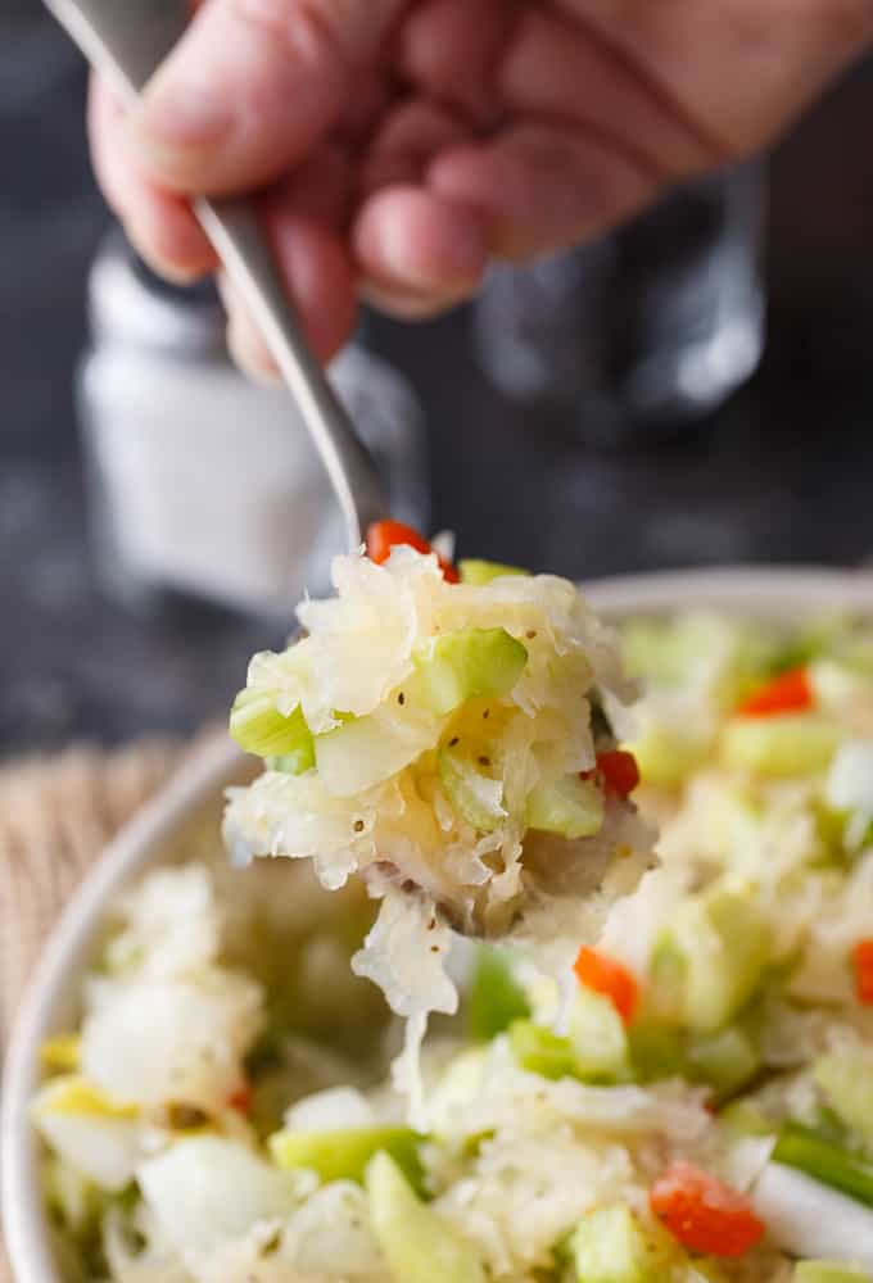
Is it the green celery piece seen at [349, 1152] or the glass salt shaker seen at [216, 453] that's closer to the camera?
green celery piece
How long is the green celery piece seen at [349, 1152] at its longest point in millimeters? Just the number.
19
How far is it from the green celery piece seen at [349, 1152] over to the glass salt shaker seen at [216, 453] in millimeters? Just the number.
217
